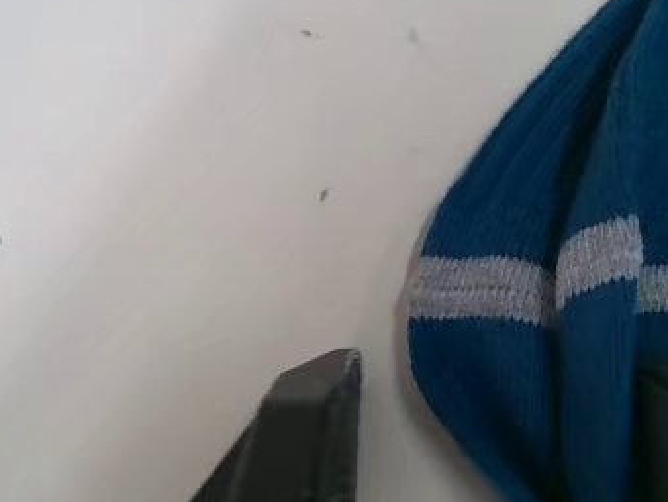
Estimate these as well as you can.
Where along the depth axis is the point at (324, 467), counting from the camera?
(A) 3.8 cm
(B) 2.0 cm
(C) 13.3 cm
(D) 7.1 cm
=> (D)
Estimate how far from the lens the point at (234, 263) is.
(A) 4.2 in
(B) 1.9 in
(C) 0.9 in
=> (A)
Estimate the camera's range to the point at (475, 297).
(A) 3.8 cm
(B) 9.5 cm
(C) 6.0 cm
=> (B)
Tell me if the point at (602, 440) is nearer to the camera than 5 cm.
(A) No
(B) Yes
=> (A)
